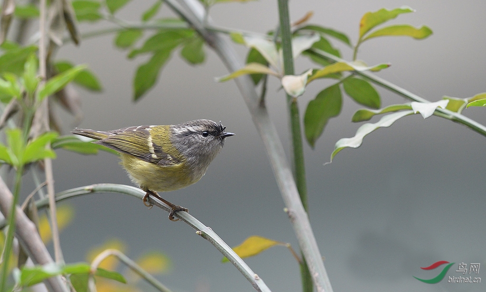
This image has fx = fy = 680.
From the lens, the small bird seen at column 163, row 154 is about 40 cm away.
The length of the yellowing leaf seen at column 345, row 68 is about 4 cm.
